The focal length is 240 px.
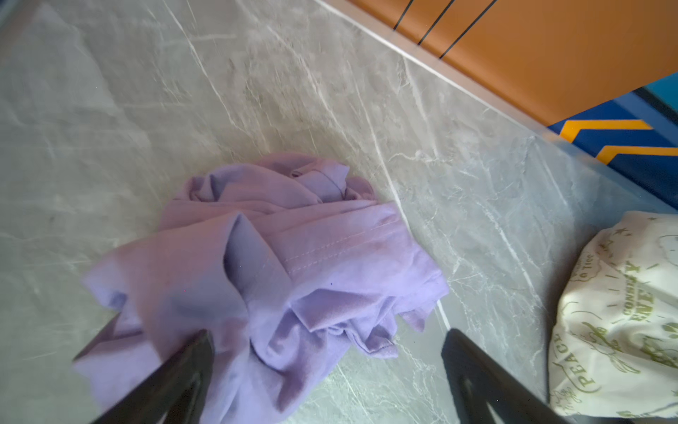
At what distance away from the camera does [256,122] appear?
22.4 centimetres

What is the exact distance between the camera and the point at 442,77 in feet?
0.967

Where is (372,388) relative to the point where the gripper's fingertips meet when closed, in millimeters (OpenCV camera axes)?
(39, 108, 129)

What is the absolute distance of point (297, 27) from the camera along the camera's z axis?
248 millimetres

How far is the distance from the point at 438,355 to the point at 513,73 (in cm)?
34.0

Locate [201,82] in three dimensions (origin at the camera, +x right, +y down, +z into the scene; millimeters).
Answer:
(-117, -106, 216)

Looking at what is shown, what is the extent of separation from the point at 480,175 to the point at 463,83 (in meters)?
0.117

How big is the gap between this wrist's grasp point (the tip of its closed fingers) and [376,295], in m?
0.077

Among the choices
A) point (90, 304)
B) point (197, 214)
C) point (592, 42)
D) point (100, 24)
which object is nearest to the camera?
point (197, 214)

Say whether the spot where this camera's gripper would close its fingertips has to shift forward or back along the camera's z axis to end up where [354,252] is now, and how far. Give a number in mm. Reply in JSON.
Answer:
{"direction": "forward", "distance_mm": 62}

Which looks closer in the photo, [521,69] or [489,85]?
[521,69]

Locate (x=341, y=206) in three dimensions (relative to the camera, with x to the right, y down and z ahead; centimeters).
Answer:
(0.7, -0.1, 16.5)

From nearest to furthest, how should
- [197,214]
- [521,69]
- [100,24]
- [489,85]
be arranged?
[197,214]
[100,24]
[521,69]
[489,85]

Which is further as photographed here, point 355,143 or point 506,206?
point 506,206

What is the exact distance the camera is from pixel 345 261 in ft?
0.500

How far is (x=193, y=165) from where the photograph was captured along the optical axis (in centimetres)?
20.5

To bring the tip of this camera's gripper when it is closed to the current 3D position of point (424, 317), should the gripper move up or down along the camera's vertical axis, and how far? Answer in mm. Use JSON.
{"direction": "down", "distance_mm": 52}

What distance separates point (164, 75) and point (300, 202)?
0.555 ft

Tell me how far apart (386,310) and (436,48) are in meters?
0.314

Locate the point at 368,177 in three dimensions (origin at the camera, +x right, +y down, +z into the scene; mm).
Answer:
(39, -30, 249)

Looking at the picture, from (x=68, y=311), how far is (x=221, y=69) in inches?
8.51

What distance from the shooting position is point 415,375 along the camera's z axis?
0.775 ft

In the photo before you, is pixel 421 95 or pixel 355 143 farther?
pixel 421 95

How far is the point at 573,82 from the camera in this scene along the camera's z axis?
296mm

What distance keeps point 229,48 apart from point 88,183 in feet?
0.525

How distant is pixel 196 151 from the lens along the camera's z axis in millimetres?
208

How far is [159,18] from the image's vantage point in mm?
213
